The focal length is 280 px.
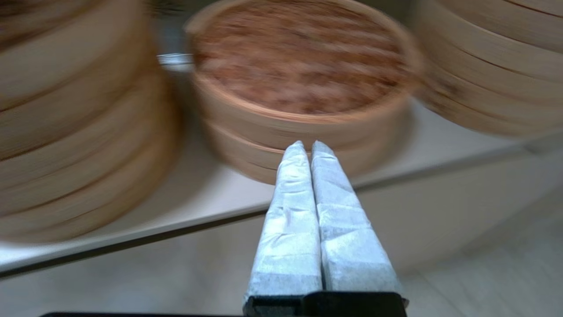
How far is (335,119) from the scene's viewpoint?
0.859ft

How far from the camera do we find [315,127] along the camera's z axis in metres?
0.262
